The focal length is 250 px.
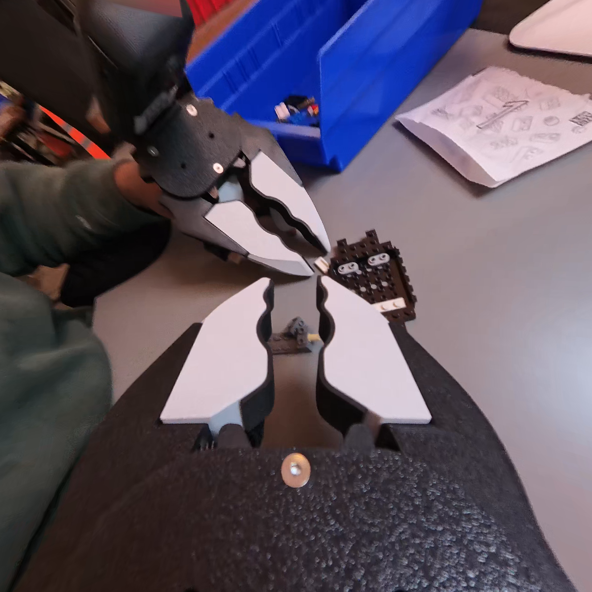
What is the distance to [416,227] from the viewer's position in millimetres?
196

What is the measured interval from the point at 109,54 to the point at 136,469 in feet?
0.456

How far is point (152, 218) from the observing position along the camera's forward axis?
0.277 meters

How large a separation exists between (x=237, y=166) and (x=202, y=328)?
5.57 inches

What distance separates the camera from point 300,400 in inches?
6.69

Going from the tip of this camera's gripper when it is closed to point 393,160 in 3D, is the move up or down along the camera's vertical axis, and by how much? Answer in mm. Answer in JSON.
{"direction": "up", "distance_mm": 121}

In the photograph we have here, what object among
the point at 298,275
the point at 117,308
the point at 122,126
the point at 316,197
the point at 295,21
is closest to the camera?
the point at 122,126

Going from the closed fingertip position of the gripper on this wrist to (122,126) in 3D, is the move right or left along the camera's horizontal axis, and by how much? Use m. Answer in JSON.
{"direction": "left", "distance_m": 0.106}

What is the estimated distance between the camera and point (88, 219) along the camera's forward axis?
27.4cm

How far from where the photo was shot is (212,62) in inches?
11.75

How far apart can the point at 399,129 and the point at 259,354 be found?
0.282m

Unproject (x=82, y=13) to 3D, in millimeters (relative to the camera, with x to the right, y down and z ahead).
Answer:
(-75, -99, 87)

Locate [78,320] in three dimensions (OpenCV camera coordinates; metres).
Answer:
(-0.271, 0.031, 0.310)

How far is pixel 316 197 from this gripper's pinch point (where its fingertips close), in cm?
14.7

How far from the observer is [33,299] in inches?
9.97

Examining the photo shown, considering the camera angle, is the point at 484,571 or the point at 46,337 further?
the point at 46,337

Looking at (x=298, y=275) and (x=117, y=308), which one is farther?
(x=117, y=308)

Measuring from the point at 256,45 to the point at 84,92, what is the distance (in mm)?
921

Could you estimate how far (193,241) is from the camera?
302mm

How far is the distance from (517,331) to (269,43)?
0.428 metres

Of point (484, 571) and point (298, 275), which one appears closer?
point (484, 571)

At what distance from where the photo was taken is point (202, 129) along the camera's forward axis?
17.4 centimetres

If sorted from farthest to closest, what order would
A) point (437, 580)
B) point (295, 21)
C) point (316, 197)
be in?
point (295, 21) > point (316, 197) > point (437, 580)

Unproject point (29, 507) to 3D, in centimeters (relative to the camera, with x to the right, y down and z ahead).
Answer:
(-17.4, 13.8, 16.2)

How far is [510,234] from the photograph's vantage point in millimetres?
168

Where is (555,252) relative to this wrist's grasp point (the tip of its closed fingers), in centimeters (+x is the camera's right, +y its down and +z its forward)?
(16.0, -1.9, 0.8)

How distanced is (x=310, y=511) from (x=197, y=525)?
0.77 inches
